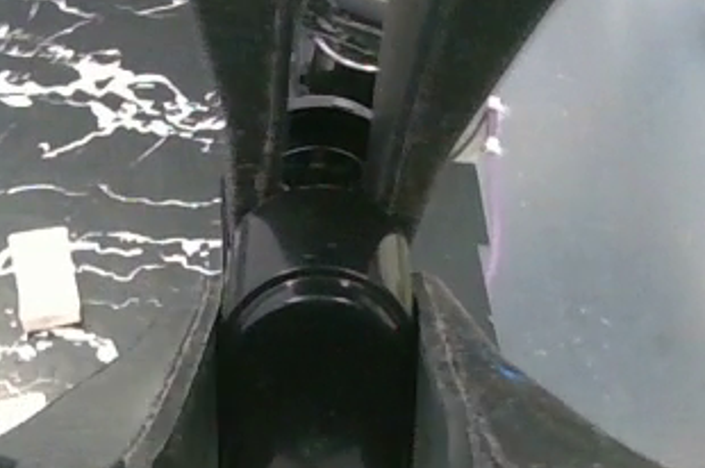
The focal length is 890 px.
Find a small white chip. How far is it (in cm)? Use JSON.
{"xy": [44, 271], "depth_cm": 48.0}
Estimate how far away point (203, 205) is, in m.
0.537
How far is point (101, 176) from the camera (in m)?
0.535
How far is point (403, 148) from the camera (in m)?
0.129
